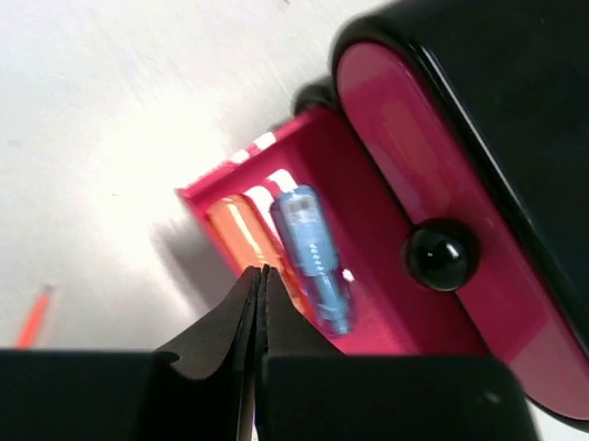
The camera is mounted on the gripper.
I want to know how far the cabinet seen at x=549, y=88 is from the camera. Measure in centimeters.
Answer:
16.7 centimeters.
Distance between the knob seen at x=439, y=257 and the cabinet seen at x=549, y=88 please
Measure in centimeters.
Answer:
7.5 centimeters.
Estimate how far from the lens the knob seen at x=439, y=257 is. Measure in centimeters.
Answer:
17.3 centimeters.
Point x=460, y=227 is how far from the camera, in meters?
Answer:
0.177 meters.
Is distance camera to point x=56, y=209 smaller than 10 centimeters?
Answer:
No.
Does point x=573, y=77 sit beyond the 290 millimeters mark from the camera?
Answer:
No.
